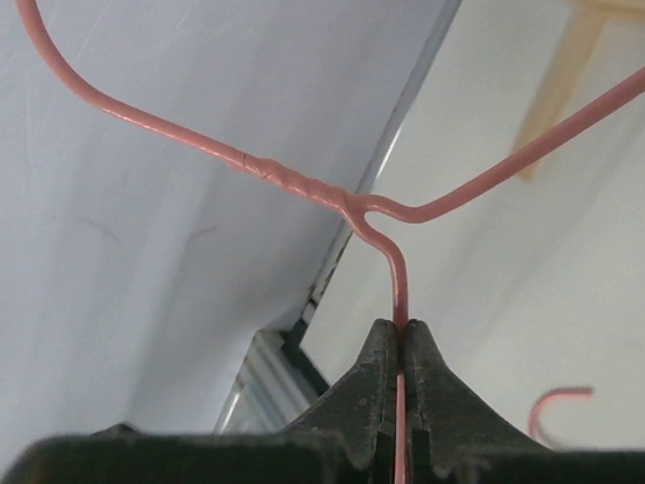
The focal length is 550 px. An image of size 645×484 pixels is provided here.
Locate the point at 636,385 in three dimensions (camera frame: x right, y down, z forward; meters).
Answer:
(0.206, 0.094, 0.329)

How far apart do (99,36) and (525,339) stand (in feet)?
1.322

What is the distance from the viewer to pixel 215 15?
487 millimetres

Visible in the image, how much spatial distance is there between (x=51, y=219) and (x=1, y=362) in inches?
6.21

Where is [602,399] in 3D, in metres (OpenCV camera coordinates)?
(0.191, 0.108, 0.346)

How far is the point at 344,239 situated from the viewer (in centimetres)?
59.9

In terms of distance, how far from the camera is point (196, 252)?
60.0 centimetres

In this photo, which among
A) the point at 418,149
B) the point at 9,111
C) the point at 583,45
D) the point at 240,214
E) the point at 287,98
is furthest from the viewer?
the point at 240,214

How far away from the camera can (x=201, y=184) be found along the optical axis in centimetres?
56.3

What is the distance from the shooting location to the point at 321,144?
1.964ft

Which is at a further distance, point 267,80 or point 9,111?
point 267,80

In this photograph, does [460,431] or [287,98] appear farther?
[287,98]

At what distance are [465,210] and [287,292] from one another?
0.969 ft

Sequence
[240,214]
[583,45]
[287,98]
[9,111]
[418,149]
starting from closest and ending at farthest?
[583,45] → [9,111] → [418,149] → [287,98] → [240,214]

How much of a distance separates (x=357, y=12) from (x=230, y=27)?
125 millimetres

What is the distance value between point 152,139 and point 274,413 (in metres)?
0.327

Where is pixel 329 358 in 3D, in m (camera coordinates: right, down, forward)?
(0.009, 0.125, 0.585)

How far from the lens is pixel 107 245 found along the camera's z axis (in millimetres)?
551

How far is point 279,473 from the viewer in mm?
33

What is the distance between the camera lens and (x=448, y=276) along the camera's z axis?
47.0 cm

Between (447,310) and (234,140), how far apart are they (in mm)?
263

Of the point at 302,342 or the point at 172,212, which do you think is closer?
the point at 172,212

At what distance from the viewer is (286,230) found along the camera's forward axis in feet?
2.097
